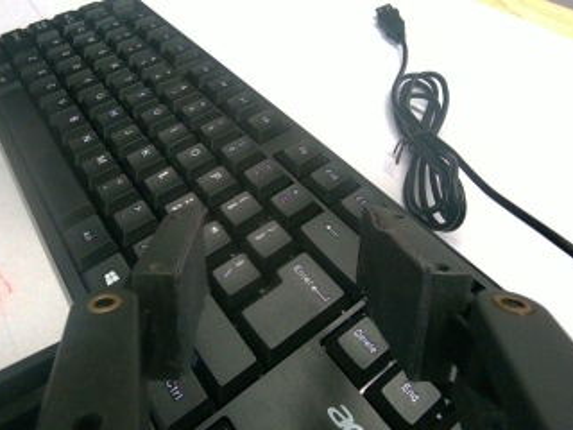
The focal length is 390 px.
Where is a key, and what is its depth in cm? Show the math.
Position in the image: (287, 316)
Endpoints: (250, 339), (328, 276)
Apparent span = sqrt((328 - 250)^2 + (339 - 276)^2) = 100 px
Real span ≈ 3.5 cm
Depth = focal length * real span / apparent span = 390 * 3.5 / 100 = 13.7 cm
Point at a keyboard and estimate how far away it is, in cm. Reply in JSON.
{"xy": [138, 133], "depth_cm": 19.2}
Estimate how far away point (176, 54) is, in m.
0.235
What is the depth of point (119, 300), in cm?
6.9
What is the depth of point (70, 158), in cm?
18.9
